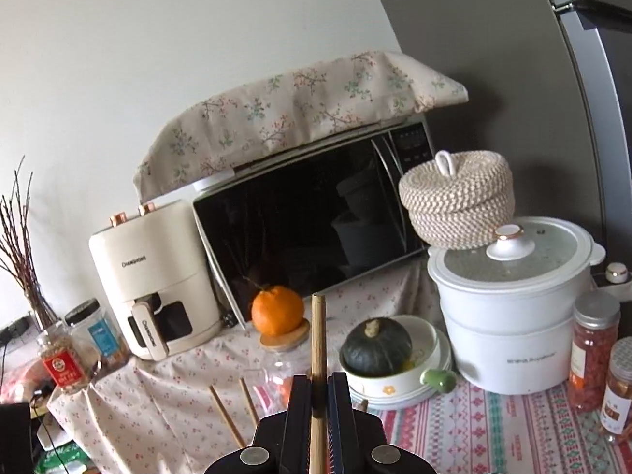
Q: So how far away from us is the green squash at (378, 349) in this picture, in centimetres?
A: 48.8 cm
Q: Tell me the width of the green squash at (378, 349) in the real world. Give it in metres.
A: 0.104 m
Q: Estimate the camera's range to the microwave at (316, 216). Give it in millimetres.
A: 630 mm
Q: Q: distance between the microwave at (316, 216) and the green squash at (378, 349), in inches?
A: 10.7 in
